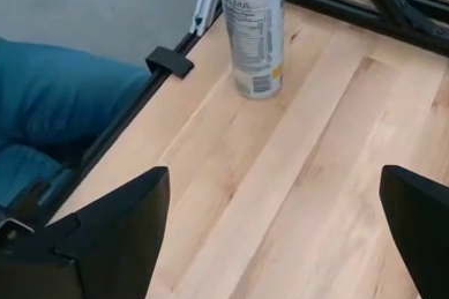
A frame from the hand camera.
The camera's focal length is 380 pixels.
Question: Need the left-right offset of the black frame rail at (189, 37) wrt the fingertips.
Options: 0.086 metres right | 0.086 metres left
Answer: 0.086 metres left

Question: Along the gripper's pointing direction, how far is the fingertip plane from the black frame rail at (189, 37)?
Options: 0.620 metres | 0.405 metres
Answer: 0.405 metres

